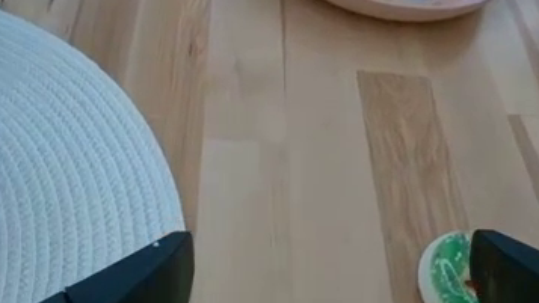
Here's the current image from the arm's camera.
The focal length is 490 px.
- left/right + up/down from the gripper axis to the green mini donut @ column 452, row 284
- 56 millimeters right and 57 millimeters down.
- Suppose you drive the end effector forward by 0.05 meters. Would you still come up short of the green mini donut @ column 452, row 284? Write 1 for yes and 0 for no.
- 1
